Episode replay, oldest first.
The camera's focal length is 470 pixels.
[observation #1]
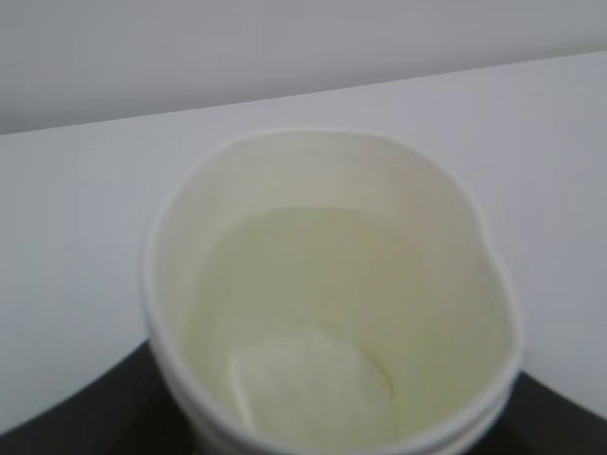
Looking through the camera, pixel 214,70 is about 0.350 meters away.
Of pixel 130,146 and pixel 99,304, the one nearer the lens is pixel 99,304.
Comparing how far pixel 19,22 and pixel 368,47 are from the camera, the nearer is pixel 19,22.
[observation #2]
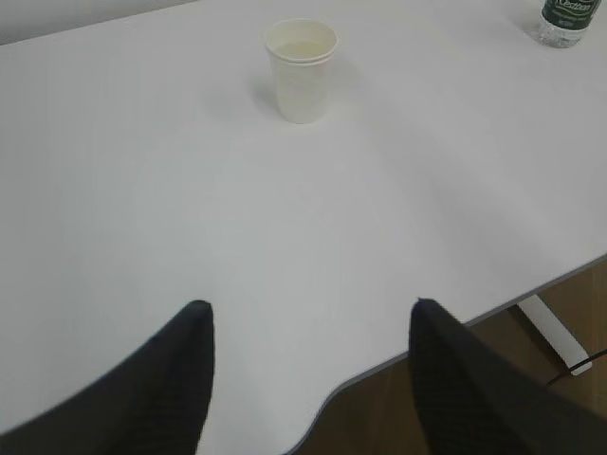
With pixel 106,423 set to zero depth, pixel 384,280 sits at 0.311 meters.
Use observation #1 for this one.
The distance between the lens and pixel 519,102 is 0.338 meters.
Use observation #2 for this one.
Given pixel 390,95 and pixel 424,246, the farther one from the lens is pixel 390,95.
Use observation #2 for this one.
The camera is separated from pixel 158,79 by 0.558 meters.
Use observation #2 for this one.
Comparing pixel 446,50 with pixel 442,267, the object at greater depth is pixel 446,50.
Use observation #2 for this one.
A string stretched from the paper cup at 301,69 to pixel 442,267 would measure 0.224 meters.
